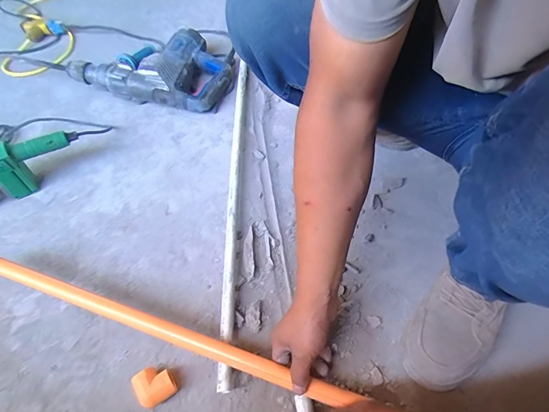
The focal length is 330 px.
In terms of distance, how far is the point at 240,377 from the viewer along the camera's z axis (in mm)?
506

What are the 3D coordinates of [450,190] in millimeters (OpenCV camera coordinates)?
(373, -33, 707)

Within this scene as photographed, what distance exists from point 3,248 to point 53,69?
21.38 inches

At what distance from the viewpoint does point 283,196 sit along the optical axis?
70.5 centimetres

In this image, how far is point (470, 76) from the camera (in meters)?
0.257

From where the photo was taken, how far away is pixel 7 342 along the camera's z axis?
54.1cm

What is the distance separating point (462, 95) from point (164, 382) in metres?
0.552

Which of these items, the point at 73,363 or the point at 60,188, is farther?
the point at 60,188

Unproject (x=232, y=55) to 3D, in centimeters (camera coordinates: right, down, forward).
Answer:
(-11.8, -42.3, 94.2)

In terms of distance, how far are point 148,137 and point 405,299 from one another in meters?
0.671

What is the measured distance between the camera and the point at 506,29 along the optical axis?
0.733ft

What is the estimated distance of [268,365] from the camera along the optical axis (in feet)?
1.523

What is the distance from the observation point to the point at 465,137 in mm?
450

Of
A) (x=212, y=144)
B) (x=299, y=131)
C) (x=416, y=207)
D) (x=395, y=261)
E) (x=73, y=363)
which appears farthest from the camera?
(x=212, y=144)

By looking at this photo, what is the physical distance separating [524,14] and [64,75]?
1.013 m

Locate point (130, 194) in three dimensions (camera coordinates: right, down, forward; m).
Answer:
(-0.309, -0.025, 0.718)

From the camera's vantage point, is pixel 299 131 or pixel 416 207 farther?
pixel 416 207

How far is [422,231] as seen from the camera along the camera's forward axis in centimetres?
65.3

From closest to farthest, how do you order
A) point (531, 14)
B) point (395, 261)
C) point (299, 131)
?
point (531, 14), point (299, 131), point (395, 261)

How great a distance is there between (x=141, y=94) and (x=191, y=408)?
72.2 centimetres

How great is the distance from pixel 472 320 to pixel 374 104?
347 mm

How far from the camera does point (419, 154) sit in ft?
2.461

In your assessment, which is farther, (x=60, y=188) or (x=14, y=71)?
(x=14, y=71)
